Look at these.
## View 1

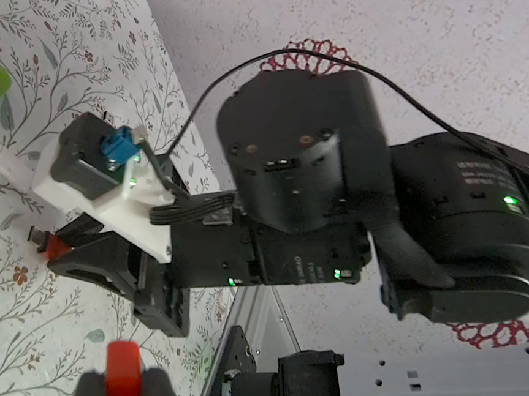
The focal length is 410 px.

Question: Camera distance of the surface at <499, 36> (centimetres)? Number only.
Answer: 65.9

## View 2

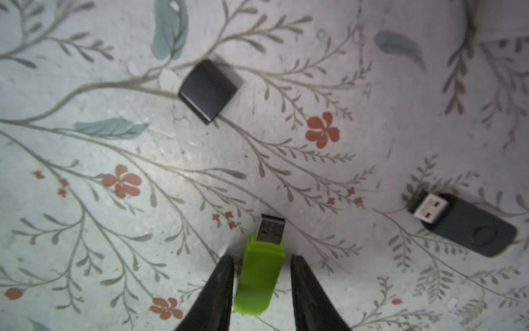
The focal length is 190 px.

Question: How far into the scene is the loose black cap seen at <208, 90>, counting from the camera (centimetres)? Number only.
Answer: 6.5

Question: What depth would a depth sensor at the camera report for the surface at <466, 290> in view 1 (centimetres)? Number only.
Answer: 23.0

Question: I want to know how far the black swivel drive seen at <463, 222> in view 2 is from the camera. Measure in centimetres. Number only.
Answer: 8.6

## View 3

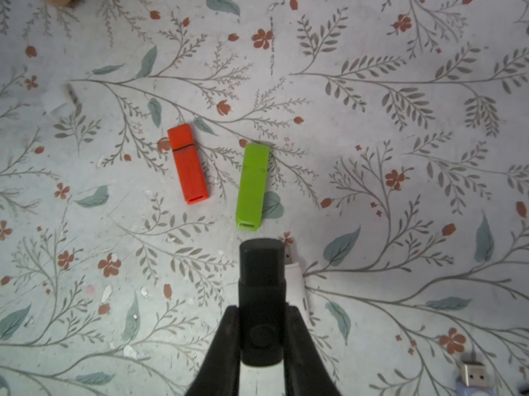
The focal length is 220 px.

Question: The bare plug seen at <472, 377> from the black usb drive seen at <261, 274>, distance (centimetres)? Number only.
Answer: 16.0

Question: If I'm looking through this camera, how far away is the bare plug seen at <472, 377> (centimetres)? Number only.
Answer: 14.2

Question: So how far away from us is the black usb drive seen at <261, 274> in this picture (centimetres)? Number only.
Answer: 9.0

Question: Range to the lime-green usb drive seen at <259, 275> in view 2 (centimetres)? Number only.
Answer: 8.9

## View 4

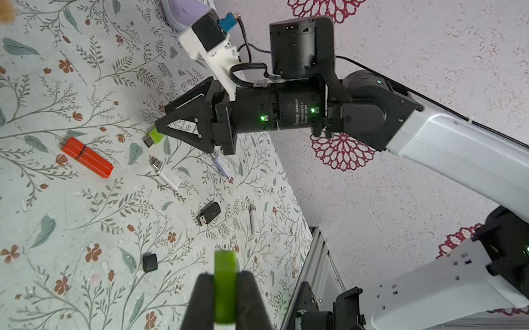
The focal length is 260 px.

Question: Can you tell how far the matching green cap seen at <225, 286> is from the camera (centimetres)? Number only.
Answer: 8.8

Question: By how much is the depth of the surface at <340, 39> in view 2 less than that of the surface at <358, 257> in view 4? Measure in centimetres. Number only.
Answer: 77.6

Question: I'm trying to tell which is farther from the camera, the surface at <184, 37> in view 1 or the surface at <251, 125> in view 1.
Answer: surface at <184, 37> in view 1

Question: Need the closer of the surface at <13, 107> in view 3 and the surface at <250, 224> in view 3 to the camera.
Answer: surface at <250, 224> in view 3

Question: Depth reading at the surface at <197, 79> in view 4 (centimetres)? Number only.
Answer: 48.3

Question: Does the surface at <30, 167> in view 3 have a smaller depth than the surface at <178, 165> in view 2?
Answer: no

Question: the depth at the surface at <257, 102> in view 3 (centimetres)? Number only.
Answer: 17.2

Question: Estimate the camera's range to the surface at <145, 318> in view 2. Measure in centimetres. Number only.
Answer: 10.7

